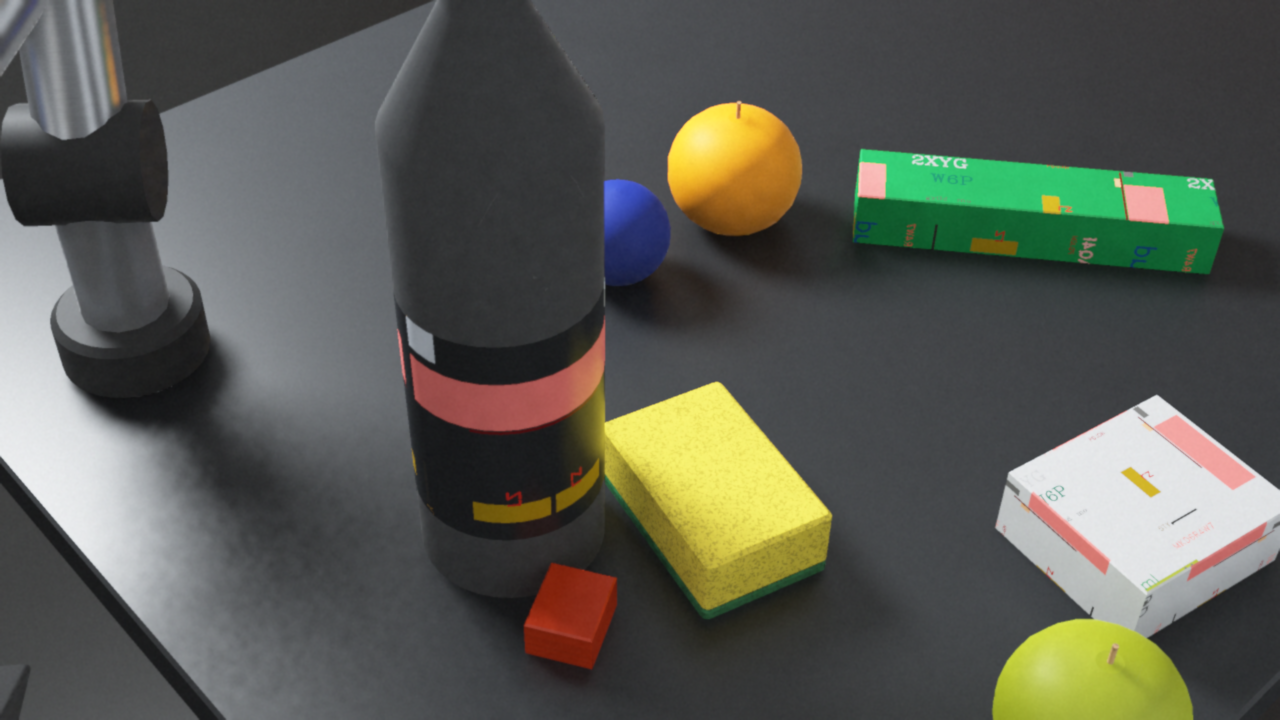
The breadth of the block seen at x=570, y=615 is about 3 centimetres.
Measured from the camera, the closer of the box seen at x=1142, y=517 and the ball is the box.
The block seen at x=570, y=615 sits 71 centimetres from the camera.
